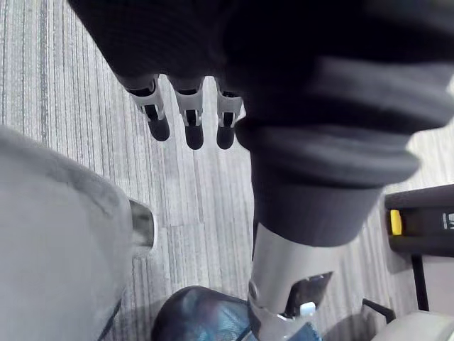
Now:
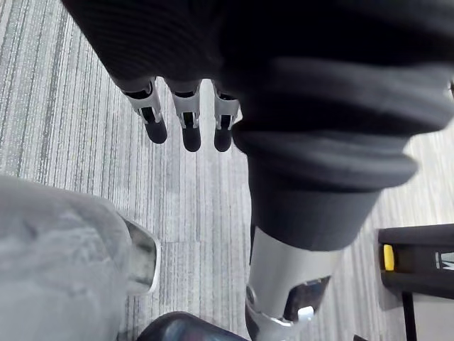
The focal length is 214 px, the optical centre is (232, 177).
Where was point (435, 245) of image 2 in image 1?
[443, 207]
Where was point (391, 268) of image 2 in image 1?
[399, 233]
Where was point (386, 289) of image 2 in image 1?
[395, 253]
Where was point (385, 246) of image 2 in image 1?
[392, 211]
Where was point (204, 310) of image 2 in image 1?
[213, 285]
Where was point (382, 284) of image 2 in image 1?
[390, 249]
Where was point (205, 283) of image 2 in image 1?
[212, 259]
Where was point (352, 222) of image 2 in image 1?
on the gripper
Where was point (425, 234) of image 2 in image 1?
[432, 197]
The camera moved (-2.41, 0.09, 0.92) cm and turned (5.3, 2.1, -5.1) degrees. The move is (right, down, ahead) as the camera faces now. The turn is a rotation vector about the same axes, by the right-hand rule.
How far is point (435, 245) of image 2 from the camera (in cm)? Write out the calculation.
In image 1: (443, 207)
Lens distortion: small
Corrected for the turn = (443, 207) rotated by (-5.3, -2.1, 5.1) degrees = (428, 244)
Parallax in x = 428 - 435 = -7 px, too small to triangulate
Depth by eye ≈ 93.6 cm
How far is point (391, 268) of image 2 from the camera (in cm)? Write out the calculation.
In image 1: (399, 233)
Lens distortion: small
Corrected for the turn = (399, 233) rotated by (-5.3, -2.1, 5.1) degrees = (385, 267)
Parallax in x = 385 - 391 = -6 px, too small to triangulate
Depth by eye ≈ 106.6 cm
